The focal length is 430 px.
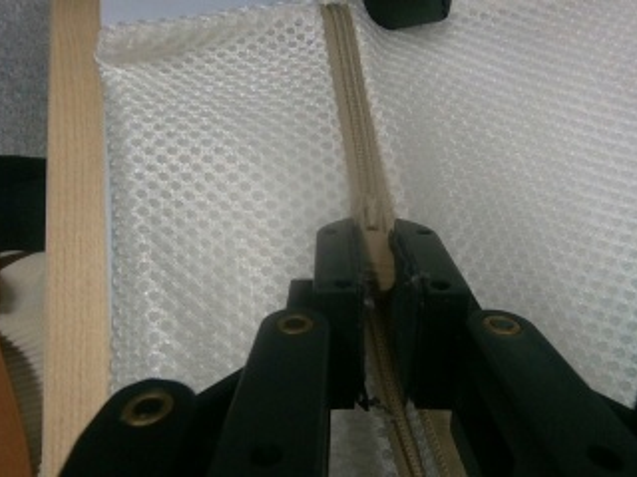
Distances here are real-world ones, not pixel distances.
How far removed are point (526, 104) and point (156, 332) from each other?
0.424 feet

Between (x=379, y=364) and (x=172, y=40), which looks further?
(x=172, y=40)

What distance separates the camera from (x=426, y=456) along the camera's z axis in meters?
0.083

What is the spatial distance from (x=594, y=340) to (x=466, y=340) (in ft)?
0.219

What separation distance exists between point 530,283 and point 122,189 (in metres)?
0.116

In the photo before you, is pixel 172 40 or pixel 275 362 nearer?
pixel 275 362

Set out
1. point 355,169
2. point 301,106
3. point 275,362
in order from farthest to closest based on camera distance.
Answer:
1. point 301,106
2. point 355,169
3. point 275,362

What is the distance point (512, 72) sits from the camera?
13.9 cm

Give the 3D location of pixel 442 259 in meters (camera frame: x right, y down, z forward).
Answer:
(0.024, 0.004, 0.081)

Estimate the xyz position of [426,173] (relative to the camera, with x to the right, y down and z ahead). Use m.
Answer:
(0.032, -0.019, 0.127)

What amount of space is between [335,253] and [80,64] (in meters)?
0.142

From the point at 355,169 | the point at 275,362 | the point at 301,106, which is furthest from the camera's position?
the point at 301,106

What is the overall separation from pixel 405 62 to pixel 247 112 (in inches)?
2.10

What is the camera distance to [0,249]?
0.274 meters

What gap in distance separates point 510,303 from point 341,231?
0.179 ft

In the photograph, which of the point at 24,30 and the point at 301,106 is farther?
the point at 24,30

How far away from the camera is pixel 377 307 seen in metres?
0.093

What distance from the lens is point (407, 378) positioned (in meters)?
0.077

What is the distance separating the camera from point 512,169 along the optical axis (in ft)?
0.422

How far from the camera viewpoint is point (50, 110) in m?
0.160

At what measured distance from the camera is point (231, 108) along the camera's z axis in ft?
0.429

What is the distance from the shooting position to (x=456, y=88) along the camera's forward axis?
0.451ft

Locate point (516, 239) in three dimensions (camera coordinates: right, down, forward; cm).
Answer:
(5.6, 0.0, 12.1)
